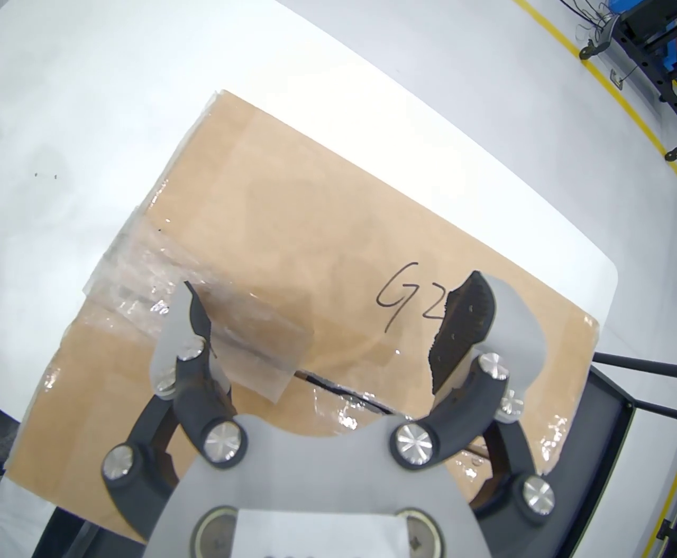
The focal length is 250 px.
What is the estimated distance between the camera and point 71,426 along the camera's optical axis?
11.2 centimetres

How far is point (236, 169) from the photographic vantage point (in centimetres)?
13.3

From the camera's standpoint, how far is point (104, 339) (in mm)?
117

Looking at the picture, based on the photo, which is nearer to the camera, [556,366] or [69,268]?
[556,366]

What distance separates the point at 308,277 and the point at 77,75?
1.266 feet

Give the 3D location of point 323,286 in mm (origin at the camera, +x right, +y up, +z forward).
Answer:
(-4, -10, 140)

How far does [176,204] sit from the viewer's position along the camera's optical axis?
4.93 inches

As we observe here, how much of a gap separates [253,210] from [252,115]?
0.054 meters

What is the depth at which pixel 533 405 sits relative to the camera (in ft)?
0.547

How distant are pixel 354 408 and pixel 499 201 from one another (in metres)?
0.369

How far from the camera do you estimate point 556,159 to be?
3.979 ft

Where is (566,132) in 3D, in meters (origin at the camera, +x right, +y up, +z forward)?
(1.277, 0.729, 1.238)

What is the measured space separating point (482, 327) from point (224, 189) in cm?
13.0

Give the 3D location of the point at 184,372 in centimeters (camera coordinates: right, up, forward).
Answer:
(-4.7, -3.4, 8.0)

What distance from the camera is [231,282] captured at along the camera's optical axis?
13.0cm

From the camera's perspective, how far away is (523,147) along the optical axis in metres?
1.173

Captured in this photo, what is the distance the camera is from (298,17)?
319 mm

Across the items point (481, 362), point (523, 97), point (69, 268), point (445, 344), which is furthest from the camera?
point (523, 97)

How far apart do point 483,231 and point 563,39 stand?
200.9 centimetres

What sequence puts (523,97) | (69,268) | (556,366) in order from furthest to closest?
(523,97) > (69,268) > (556,366)

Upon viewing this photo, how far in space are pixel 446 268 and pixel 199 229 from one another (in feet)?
0.477

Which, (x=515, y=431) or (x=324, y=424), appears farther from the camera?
(x=324, y=424)
